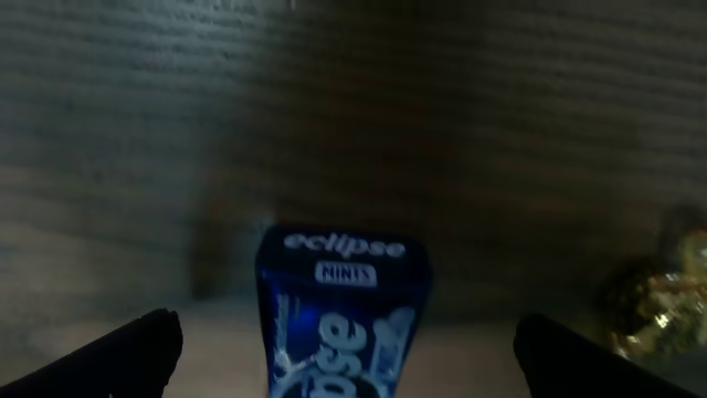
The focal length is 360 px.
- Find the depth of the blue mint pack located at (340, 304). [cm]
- Close to 7.4 centimeters.
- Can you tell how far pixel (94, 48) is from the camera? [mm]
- Roughly 76 millimeters from the viewpoint.
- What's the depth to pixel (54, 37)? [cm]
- The depth is 7.5 centimeters.
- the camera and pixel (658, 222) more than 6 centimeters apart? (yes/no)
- Yes
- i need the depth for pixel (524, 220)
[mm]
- Roughly 96 millimeters.
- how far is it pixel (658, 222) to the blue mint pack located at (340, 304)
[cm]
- It's about 9.0 centimeters.
